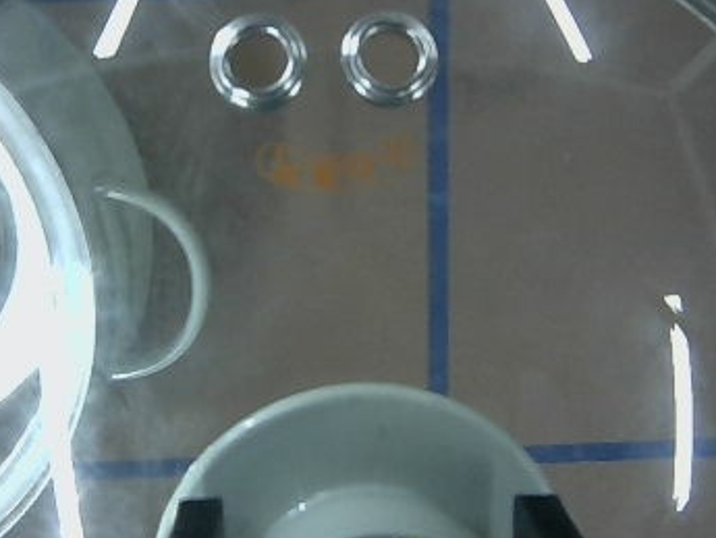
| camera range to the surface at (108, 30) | 21 cm. |
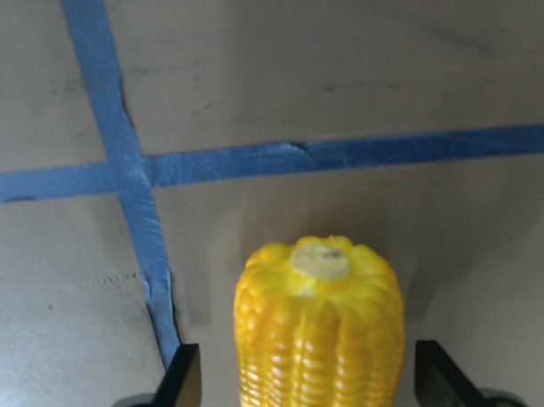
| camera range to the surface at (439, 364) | 13 cm. |
